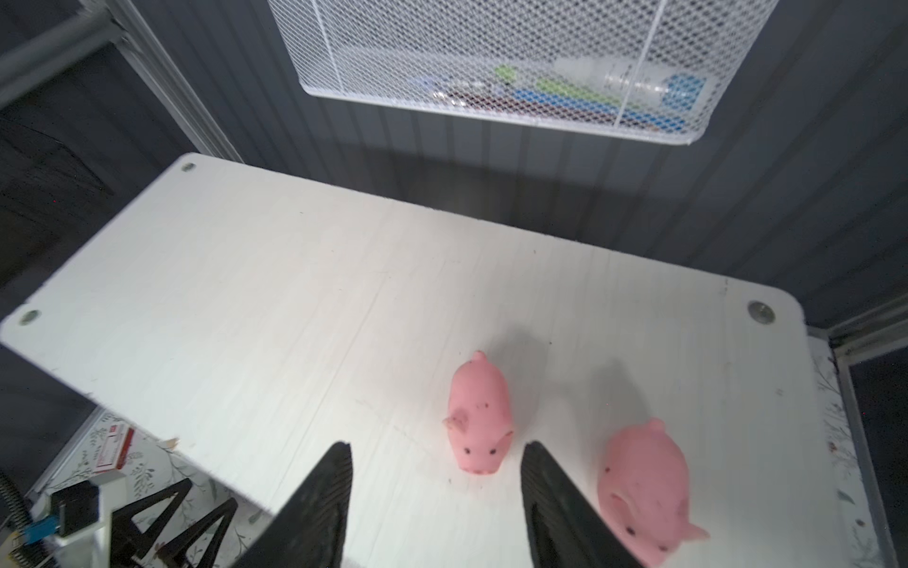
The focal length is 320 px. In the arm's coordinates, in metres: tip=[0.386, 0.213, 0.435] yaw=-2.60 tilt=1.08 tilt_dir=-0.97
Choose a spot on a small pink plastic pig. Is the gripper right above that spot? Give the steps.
Small pink plastic pig: at (480, 422)
Spot straight below the gripper: (450, 481)
Gap right in the image ≈ 0.015 m
Gap up in the image ≈ 0.020 m
Image right, in the arm's axes = (cos(yaw), sin(yaw)) = (cos(-2.60), sin(-2.60)) = (-0.857, -0.516)
Image up, in the arm's axes = (-sin(yaw), cos(yaw)) = (0.516, -0.857)
Move = gap right × image right + gap up × image up = 0.015 × (-0.857, -0.516) + 0.020 × (0.516, -0.857) = (-0.003, -0.025) m
Target = tip + move = (0.386, 0.213) + (-0.003, -0.025) = (0.383, 0.188) m
Length of the move = √((-0.003)² + (-0.025)²) = 0.025 m
Lined up (within 0.02 m)? 0.025 ≥ 0.02, so no
